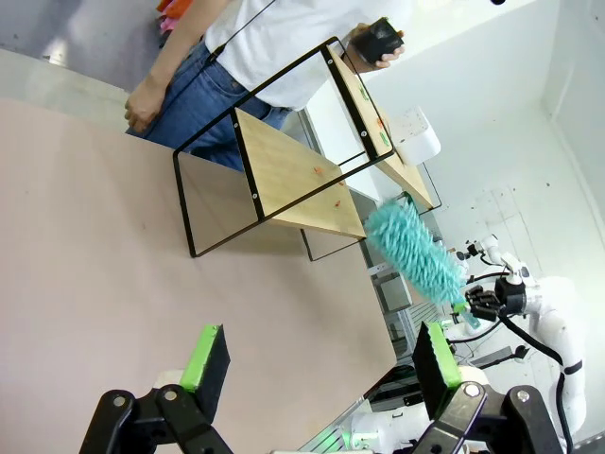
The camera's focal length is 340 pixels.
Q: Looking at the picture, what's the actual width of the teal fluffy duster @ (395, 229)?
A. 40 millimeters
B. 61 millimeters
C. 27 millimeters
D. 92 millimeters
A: D
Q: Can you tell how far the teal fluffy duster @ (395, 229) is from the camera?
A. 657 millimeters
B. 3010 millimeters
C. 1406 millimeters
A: A
